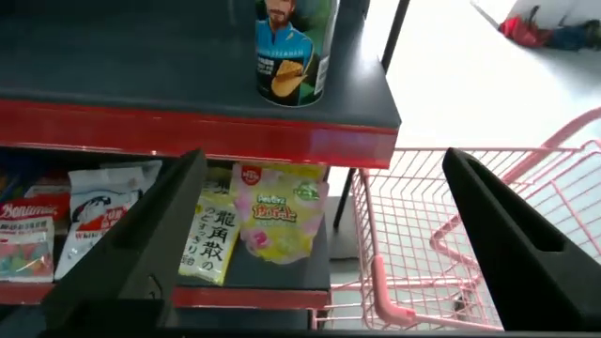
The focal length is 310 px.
> Locate the green chip can and estimate the distance from the camera (mm). Write "unknown" for anything that's not in the picture.
<293, 47>, 241mm
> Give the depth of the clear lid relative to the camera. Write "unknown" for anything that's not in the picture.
unknown
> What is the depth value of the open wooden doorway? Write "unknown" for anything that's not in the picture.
unknown
